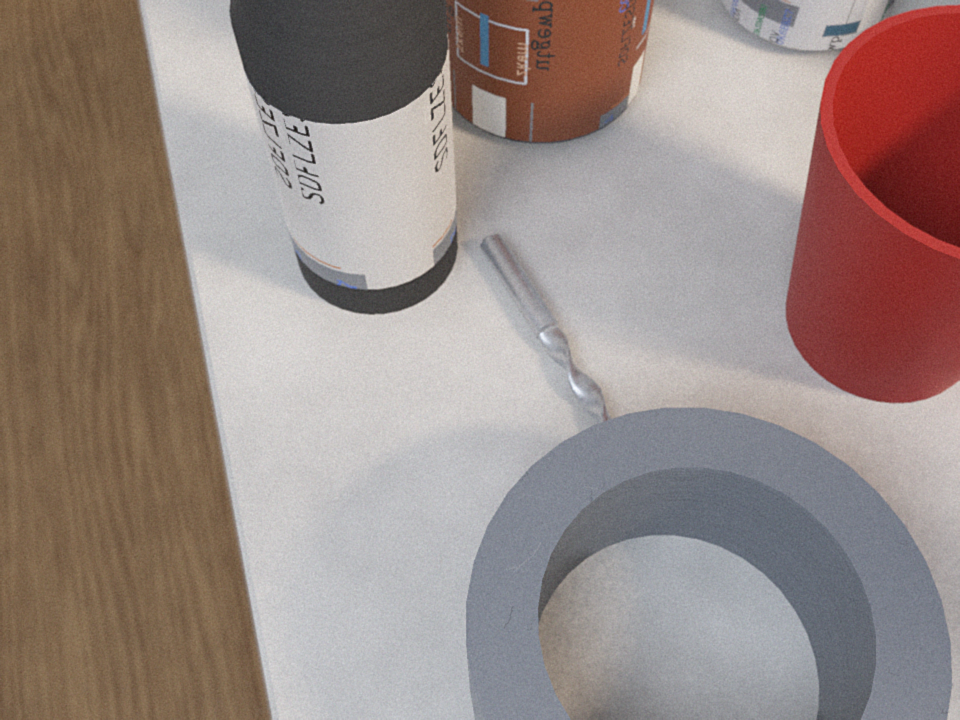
(1) Camera distance of the surface at (720,253)? Use a full sentence.
Solution: The depth of the surface at (720,253) is 34.9 cm.
(2) Camera distance of the surface at (659,494)? Use a full sentence.
Solution: The depth of the surface at (659,494) is 27.4 cm.
(3) Camera distance of the surface at (650,52)? Use a full sentence.
Solution: The depth of the surface at (650,52) is 39.3 cm.
(4) Camera distance of the surface at (457,113)? Use a full sentence.
Solution: The depth of the surface at (457,113) is 38.0 cm.
(5) Camera distance of the surface at (318,713)? Use a full sentence.
Solution: The depth of the surface at (318,713) is 27.9 cm.
(6) Camera distance of the surface at (859,483)? Use a full sentence.
Solution: The depth of the surface at (859,483) is 25.7 cm.
